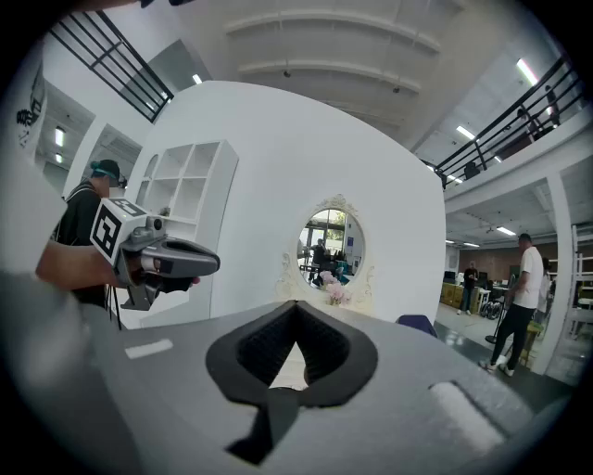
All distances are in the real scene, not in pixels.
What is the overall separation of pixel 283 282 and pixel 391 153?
1.336m

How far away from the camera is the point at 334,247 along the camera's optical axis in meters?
0.929

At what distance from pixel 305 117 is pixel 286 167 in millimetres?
562

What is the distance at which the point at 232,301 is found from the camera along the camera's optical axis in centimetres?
93.2

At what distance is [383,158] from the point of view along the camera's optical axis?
949 millimetres

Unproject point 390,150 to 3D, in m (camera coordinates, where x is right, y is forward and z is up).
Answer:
(0.799, 0.960, 0.712)

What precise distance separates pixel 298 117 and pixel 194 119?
1.257m

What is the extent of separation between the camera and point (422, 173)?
36.20 inches

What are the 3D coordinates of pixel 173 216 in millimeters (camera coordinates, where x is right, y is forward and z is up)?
(-844, 772, 120)

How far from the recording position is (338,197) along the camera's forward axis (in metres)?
0.894

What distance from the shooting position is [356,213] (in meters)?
0.896

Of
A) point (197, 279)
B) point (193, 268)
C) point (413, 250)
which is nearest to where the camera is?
point (193, 268)

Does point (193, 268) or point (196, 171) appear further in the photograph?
point (196, 171)

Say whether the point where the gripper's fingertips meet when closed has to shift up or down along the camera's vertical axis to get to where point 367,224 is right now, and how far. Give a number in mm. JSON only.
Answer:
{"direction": "up", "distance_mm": 121}

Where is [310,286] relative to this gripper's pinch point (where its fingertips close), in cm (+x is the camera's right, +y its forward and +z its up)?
(9.9, 78.6, -29.3)

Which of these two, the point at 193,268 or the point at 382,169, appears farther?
the point at 382,169

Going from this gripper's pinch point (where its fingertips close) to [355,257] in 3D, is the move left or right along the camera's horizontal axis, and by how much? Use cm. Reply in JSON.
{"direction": "right", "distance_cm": 40.6}

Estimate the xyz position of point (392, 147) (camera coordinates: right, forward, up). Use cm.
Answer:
(83.0, 96.4, 74.9)

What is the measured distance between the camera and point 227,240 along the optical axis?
0.981m

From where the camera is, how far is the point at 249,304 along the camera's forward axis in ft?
3.013

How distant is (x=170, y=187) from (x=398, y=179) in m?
1.870

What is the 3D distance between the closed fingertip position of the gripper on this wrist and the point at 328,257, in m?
0.854

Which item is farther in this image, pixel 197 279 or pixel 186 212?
pixel 186 212

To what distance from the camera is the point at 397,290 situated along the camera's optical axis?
0.815 m

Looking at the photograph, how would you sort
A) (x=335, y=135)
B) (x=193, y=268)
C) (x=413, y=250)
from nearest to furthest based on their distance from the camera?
(x=193, y=268)
(x=413, y=250)
(x=335, y=135)

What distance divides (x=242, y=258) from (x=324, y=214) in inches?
26.06

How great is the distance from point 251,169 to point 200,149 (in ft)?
1.423
